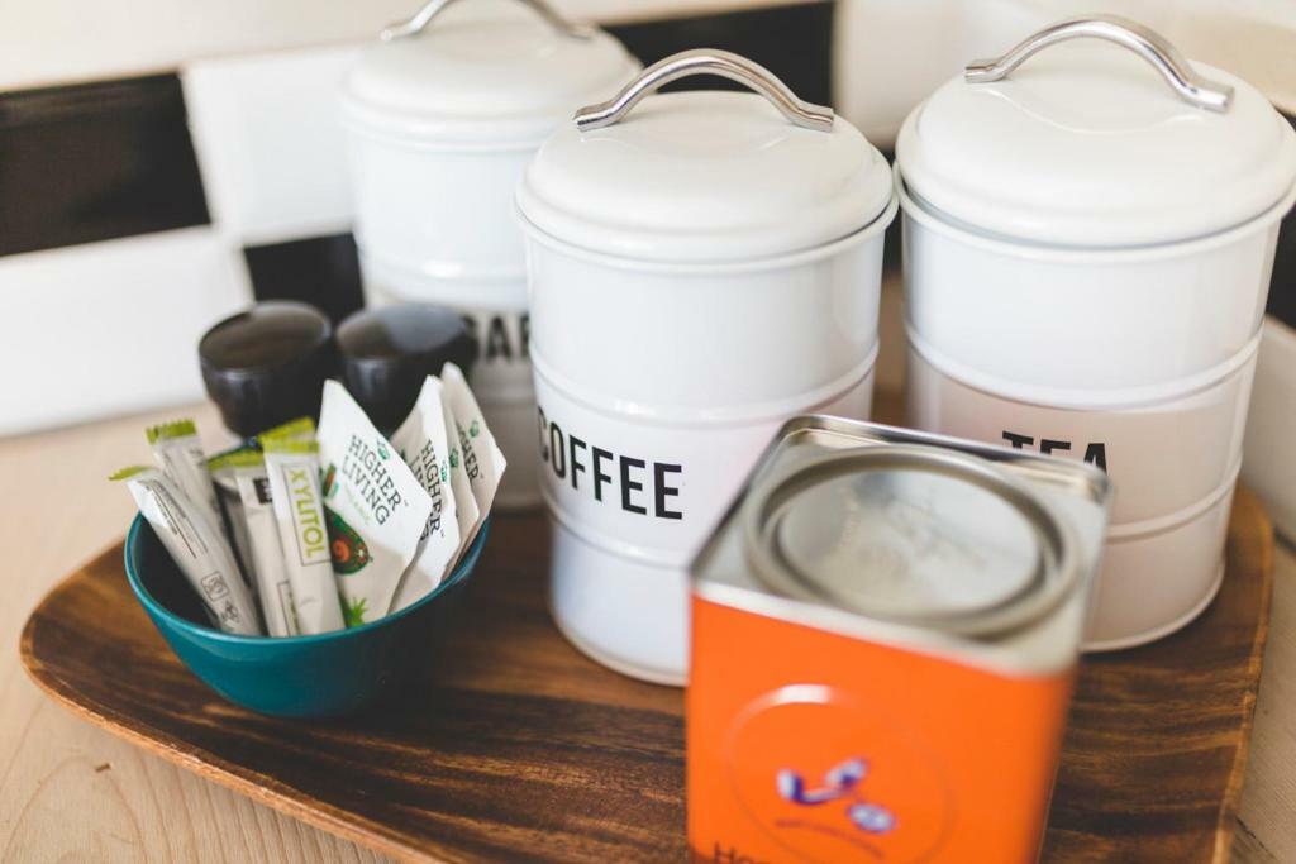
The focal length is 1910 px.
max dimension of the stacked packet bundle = 10.9 cm
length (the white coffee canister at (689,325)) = 17.8 cm
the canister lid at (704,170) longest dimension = 10.3 cm
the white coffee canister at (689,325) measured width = 10.1 cm
